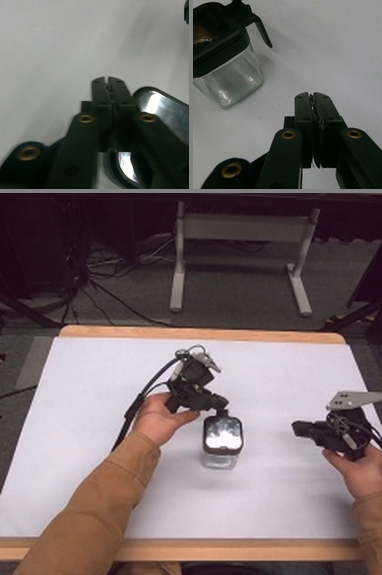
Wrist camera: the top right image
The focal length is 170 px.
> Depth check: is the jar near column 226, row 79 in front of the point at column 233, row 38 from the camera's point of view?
Nope.
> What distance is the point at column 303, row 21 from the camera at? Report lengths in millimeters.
289 millimeters.
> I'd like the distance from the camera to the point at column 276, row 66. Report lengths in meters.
0.244 meters.
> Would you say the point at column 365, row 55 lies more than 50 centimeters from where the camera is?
Nope.
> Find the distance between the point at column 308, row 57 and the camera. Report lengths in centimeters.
24.5 centimeters.
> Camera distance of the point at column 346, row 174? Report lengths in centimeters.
6.5 centimeters.
